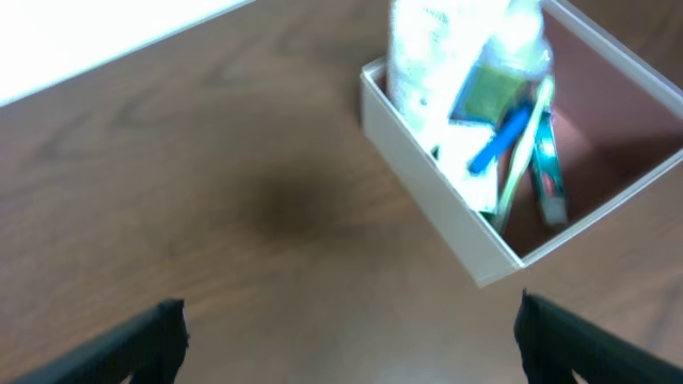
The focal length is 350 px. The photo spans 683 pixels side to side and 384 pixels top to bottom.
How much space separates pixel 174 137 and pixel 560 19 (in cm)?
39.7

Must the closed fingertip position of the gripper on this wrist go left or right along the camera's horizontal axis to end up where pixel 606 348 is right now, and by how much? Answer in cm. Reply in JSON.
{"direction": "right", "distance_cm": 5.1}

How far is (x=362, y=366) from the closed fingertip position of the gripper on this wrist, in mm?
218

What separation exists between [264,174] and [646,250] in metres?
0.362

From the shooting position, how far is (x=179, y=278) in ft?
1.046

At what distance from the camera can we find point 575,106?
0.341 meters

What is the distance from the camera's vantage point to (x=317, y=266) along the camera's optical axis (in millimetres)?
317

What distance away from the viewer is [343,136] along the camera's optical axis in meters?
0.368

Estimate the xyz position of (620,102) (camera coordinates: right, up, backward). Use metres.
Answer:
(0.241, 0.079, -0.298)

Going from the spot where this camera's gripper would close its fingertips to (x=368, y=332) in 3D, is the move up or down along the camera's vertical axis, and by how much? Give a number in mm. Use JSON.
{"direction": "down", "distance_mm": 84}

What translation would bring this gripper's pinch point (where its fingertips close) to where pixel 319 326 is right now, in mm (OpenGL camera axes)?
(-20, -81, -201)

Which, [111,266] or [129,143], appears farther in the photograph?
[129,143]

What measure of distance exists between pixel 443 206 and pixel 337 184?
0.371 ft

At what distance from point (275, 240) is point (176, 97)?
0.215 metres

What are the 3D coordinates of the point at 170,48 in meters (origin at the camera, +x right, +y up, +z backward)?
(-0.217, 0.181, -0.429)

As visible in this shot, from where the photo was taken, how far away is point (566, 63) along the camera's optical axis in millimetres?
324

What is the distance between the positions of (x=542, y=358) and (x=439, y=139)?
0.821 feet

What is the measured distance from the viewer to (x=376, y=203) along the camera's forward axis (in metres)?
0.336

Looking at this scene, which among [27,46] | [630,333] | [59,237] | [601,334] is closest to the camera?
[601,334]

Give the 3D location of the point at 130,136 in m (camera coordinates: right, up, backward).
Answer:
(-0.237, 0.064, -0.383)

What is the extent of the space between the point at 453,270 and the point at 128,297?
29.6 cm

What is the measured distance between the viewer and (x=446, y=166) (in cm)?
31.2

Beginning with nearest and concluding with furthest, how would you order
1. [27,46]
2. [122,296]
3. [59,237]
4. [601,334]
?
[601,334] → [122,296] → [59,237] → [27,46]

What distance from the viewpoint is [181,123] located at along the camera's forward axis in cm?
38.5

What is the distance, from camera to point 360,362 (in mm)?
284

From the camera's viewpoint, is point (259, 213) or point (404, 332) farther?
point (259, 213)
